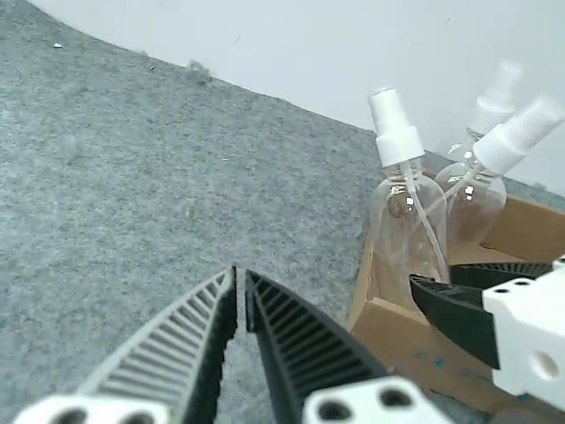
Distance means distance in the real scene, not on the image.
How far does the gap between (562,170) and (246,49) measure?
0.367m

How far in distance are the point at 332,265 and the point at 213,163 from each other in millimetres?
137

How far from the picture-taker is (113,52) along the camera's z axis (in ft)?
1.495

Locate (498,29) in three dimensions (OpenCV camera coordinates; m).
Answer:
(0.202, -0.172, 0.372)

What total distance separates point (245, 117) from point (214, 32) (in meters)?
0.105

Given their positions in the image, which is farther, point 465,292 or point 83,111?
point 83,111

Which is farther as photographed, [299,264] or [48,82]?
[48,82]

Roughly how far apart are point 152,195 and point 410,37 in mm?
291

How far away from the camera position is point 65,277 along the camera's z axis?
22.7cm

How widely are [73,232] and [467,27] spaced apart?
1.247ft

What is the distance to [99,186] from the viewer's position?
0.290 m

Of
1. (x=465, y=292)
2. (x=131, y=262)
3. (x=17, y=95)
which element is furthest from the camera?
(x=17, y=95)

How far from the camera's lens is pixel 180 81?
440 mm

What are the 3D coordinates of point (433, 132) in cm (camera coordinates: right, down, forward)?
(16.9, -9.0, 44.7)

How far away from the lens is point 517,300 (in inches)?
5.51

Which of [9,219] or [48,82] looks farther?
[48,82]

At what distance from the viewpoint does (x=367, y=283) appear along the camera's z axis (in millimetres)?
222

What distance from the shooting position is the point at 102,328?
211 mm

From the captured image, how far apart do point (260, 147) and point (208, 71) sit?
147 mm

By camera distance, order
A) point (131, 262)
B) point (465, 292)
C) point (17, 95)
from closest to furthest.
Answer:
point (465, 292)
point (131, 262)
point (17, 95)

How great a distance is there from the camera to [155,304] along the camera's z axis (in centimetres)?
22.8

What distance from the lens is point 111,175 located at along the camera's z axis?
30.2cm

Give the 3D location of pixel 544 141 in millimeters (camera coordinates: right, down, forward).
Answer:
(274, -75, 417)
